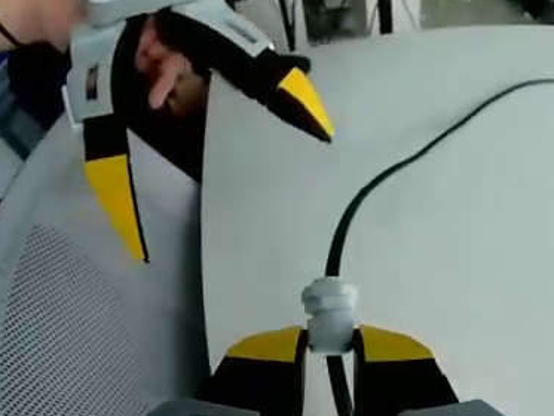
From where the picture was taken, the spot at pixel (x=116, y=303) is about 0.234 m away.
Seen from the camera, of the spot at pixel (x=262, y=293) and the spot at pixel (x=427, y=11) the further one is the spot at pixel (x=427, y=11).
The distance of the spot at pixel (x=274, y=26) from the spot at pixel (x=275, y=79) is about 1.634 m.
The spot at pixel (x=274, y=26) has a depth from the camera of 1.521 m.
